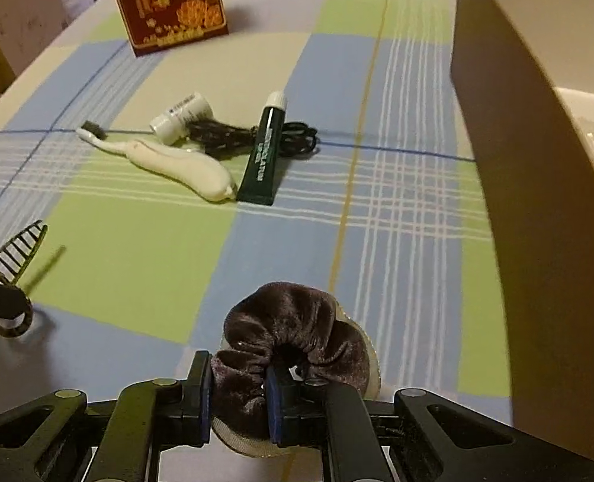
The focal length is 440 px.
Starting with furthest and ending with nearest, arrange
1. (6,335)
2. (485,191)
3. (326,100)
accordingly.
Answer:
(326,100)
(485,191)
(6,335)

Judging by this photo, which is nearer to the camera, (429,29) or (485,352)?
(485,352)

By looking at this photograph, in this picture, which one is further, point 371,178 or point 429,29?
point 429,29

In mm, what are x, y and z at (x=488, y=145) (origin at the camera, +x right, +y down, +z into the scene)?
(127, -63, 271)

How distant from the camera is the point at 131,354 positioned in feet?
0.76

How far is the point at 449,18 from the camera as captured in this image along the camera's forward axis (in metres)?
0.45

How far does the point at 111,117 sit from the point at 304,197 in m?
0.21

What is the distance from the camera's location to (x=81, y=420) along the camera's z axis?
2.98 inches

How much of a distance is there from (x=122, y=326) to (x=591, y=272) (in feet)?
0.78

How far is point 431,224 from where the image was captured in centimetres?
27.6

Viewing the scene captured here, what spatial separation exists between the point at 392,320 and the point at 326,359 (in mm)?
117

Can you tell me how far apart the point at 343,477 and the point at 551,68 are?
41.6 centimetres

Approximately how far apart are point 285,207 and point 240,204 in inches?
1.20

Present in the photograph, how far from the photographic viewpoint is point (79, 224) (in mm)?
296

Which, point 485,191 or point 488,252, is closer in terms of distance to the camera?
point 488,252

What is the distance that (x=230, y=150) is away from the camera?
1.071 ft

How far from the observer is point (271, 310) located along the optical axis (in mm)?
138

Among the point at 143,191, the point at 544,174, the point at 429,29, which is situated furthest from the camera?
the point at 429,29

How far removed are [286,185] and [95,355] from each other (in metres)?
0.17

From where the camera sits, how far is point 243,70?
39.9 centimetres

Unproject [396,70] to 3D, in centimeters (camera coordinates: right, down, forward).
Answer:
(9.5, -15.7, 38.4)

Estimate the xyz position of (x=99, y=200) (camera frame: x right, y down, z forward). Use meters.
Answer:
(-0.147, -0.031, 0.309)

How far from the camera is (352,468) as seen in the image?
64mm
